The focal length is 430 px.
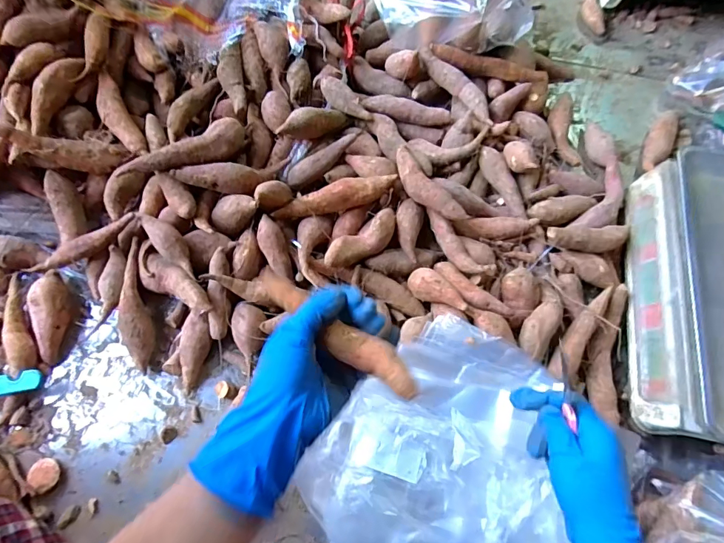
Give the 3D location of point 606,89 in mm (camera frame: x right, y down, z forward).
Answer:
(398, -295, 704)

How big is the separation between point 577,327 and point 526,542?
0.233 m

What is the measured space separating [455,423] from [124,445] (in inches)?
14.09

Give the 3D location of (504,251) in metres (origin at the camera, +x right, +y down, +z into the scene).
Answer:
(0.180, -0.025, 0.543)

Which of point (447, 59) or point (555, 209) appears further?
point (447, 59)

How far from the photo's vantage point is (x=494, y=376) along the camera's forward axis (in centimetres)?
46.7

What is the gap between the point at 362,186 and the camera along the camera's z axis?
1.747 feet

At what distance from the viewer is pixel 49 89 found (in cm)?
51.5

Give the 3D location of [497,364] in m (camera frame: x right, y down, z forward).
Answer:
(0.146, 0.101, 0.466)

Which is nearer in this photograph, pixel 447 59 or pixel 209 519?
pixel 209 519

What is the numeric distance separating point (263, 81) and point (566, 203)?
17.38 inches

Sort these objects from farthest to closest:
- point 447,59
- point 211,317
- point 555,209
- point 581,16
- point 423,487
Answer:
1. point 581,16
2. point 447,59
3. point 555,209
4. point 211,317
5. point 423,487

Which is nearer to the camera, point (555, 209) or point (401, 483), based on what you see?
point (401, 483)

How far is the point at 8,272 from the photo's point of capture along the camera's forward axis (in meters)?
0.504

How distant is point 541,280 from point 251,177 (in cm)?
38.3

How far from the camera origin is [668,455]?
0.491 meters

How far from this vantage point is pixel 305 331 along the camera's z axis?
310mm

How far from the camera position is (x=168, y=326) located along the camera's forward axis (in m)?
0.517

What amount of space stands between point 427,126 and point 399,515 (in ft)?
1.605

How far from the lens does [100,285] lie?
503mm

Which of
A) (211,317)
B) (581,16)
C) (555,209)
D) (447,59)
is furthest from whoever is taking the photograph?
(581,16)

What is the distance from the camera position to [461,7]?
21.92 inches

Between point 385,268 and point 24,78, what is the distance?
1.634 ft
